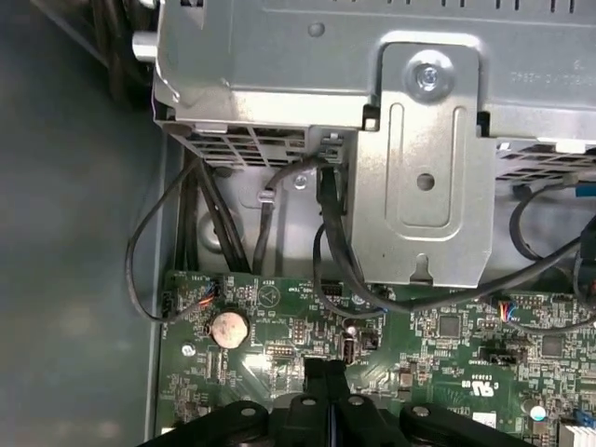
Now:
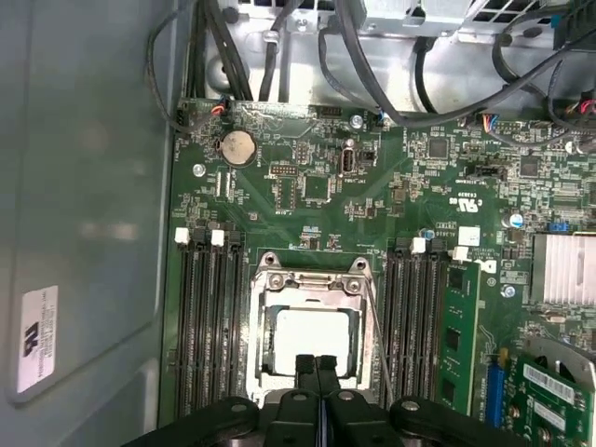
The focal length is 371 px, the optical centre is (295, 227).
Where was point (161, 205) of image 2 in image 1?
[147, 393]
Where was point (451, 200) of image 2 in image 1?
[463, 383]
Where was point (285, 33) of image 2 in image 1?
[282, 191]
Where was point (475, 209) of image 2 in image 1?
[490, 393]
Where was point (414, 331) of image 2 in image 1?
out of view
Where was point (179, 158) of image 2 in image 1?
[167, 336]
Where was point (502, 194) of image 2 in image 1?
[521, 376]
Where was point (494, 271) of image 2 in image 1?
out of view
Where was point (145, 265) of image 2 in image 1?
out of view
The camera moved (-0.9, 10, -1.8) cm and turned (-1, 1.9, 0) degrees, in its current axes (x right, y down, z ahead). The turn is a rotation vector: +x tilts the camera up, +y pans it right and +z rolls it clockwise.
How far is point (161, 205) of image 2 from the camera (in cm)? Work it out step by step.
Same point in image 1: (147, 393)
Lens distortion: small
With the camera's turn undone = (147, 393) rotated by (1, -1.9, 0) degrees = (134, 388)
Disparity in y = 388 - 205 = 183 px
Pixels from centre = 388 - 227 = 161 px
Depth = (focal length × move down - pixels from centre × move ahead) / disparity = (371 × 10 - 161 × (-1.8)) / 183 = (3710 - (-289.8)) / 183 = 3999.8 / 183 = 21.9 cm
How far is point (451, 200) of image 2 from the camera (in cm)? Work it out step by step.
Same point in image 1: (463, 383)
Lens distortion: small
With the camera's turn undone = (463, 383) rotated by (1, -1.9, 0) degrees = (447, 373)
Disparity in y = 373 - 200 = 173 px
Pixels from centre = 373 - 227 = 146 px
Depth = (focal length × move down - pixels from centre × move ahead) / disparity = (371 × 10 - 146 × (-1.8)) / 173 = (3710 - (-262.8)) / 173 = 3972.8 / 173 = 23.0 cm
